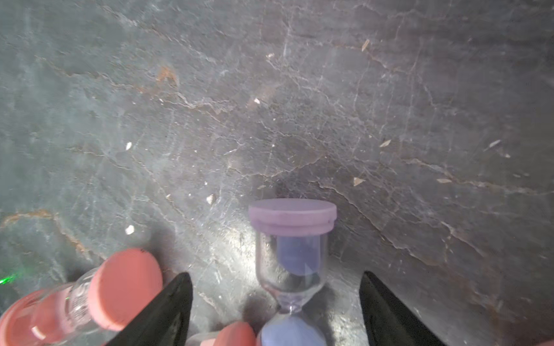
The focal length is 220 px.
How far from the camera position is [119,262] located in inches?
5.23

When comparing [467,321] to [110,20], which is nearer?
[467,321]

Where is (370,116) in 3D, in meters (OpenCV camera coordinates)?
(0.052, -0.029, 0.120)

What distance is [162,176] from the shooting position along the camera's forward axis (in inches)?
6.18

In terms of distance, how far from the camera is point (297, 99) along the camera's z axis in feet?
0.43

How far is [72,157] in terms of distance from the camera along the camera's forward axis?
18.2 cm

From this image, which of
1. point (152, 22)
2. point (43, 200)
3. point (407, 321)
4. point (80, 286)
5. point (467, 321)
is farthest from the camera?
point (43, 200)

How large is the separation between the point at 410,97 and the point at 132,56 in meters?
0.20

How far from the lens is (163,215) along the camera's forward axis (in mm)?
156

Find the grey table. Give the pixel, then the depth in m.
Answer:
(341,96), 0.124 m

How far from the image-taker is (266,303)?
0.444ft

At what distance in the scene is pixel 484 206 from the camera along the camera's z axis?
0.350 feet

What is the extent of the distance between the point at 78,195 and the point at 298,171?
7.23 inches

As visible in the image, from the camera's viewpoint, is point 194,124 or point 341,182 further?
point 194,124

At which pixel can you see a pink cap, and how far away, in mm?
(230,343), 113 mm

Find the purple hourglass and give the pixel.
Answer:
[292, 246]

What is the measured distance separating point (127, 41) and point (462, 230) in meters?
0.25

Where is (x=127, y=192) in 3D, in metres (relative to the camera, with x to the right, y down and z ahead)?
(-0.113, 0.013, 0.165)

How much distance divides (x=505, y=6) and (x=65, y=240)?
32.5 centimetres

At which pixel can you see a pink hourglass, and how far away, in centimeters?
(72, 307), 13.8 centimeters

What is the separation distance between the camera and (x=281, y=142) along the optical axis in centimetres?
13.3
